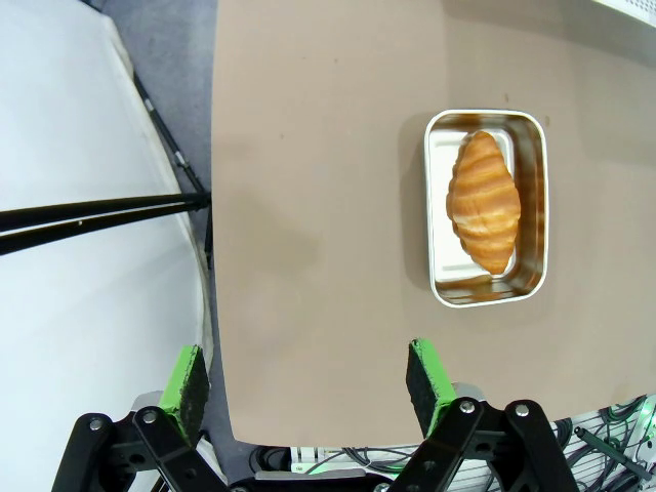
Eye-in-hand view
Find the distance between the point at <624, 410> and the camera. About 58 cm.
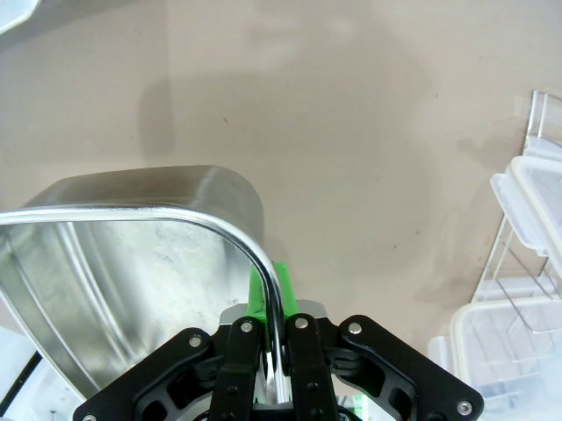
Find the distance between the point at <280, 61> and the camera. About 21 cm.
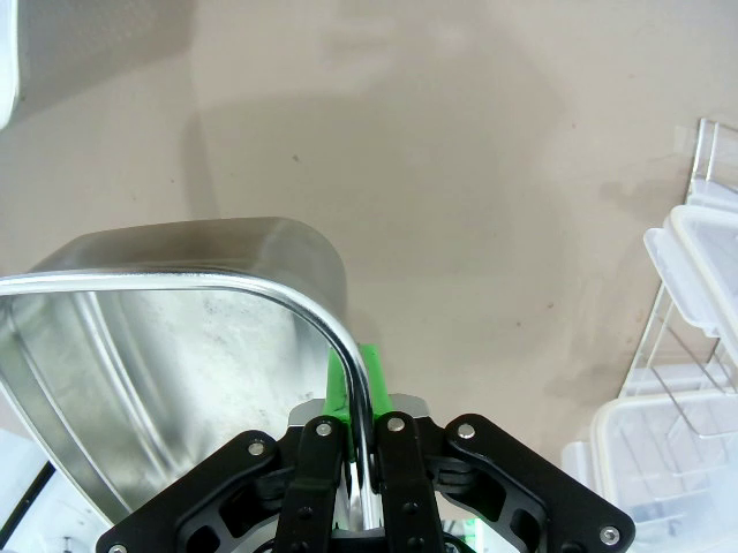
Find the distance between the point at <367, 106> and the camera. About 22 cm.
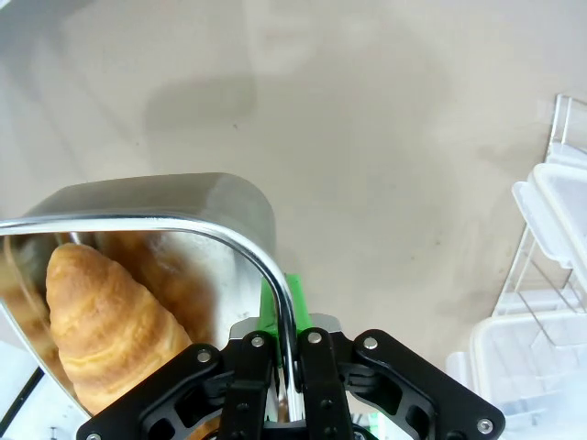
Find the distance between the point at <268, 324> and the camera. About 12 cm.
